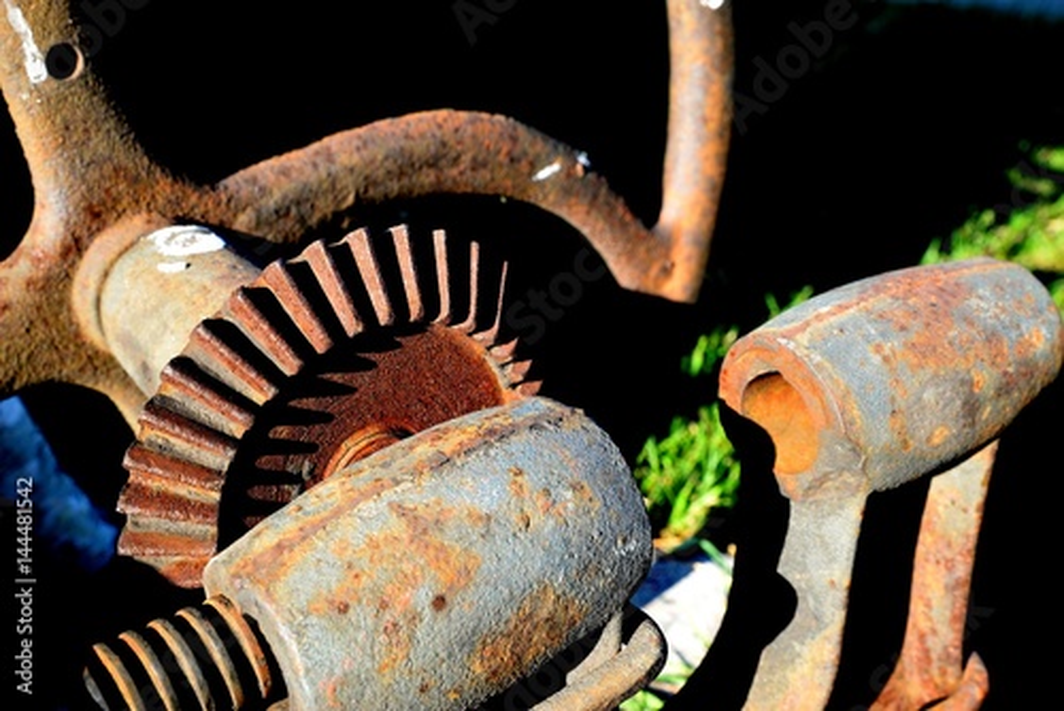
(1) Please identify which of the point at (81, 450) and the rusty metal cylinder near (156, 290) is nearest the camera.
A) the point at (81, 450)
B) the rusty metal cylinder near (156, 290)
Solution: B
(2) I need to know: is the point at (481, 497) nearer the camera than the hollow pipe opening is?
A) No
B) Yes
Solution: B
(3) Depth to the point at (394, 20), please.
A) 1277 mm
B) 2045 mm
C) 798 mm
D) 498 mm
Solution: C
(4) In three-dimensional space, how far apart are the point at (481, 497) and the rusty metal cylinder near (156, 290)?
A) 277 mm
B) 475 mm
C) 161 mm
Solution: C
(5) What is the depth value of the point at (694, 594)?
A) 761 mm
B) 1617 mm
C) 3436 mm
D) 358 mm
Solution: A
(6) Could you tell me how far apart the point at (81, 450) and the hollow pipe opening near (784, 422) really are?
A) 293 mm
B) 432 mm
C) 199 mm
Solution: A
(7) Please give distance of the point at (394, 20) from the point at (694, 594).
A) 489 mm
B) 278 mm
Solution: B
